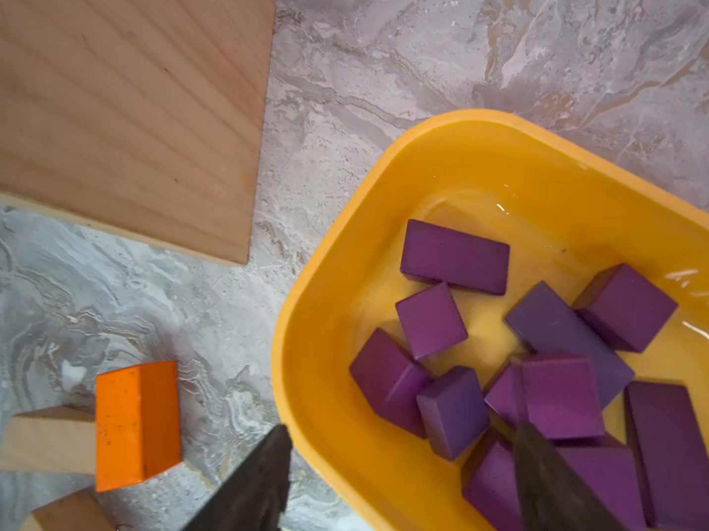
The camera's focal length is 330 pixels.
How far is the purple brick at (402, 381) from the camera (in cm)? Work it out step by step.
True span ≈ 3.2 cm
Edge pixels: (374, 410), (419, 364)
Apparent span = √((419 − 374)² + (410 − 364)²) = 64 px
Distance = focal length × true span ÷ apparent span = 330 × 3.2 ÷ 64 = 16.5 cm
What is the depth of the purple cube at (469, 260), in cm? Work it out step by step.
True span ≈ 6.2 cm
Edge pixels: (404, 248), (507, 267)
Apparent span = √((507 − 404)² + (267 − 248)²) = 105 px
Distance = focal length × true span ÷ apparent span = 330 × 6.2 ÷ 105 = 19.5 cm
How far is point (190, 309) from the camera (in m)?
0.23
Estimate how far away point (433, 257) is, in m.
0.19
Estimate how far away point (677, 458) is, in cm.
15.4
